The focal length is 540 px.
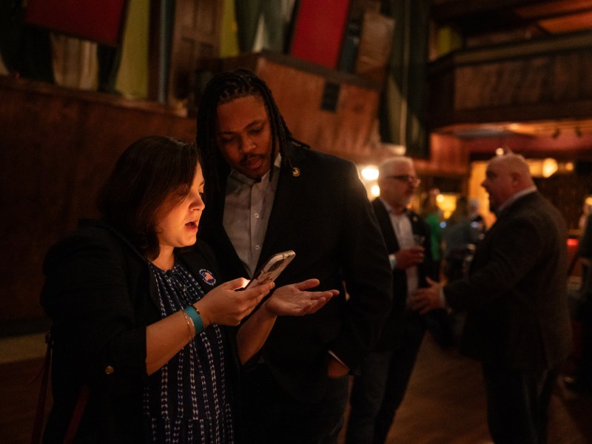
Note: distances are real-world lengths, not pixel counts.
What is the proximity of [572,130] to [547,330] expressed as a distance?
9.18 m

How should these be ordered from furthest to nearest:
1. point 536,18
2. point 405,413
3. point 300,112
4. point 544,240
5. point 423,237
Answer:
point 536,18
point 300,112
point 405,413
point 423,237
point 544,240

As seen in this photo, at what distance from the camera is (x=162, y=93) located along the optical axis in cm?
675

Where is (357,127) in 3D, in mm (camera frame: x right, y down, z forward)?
(928, -1434, 8250)

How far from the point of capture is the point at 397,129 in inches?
396

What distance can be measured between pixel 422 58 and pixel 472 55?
1.13 metres

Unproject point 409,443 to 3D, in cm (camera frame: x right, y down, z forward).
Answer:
(71, 138, 338)

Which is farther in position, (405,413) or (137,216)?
(405,413)

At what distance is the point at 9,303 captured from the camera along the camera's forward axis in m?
5.12

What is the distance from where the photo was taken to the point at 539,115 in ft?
29.0

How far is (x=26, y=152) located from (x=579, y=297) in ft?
16.4

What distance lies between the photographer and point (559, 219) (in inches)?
105

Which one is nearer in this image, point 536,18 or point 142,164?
point 142,164

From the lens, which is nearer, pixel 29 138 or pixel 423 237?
pixel 423 237

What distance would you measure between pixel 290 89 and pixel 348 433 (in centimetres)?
521

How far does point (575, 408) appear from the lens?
412 cm

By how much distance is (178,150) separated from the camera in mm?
1277

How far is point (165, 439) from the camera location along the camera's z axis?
1196 millimetres

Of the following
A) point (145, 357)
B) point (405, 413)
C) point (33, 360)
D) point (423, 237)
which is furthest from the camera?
point (33, 360)

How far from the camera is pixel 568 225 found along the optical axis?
35.8 feet

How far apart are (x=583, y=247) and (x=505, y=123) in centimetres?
526

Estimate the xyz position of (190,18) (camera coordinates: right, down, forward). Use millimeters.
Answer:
(-1333, -2577, 6863)

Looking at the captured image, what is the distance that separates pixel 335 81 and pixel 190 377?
22.2 ft
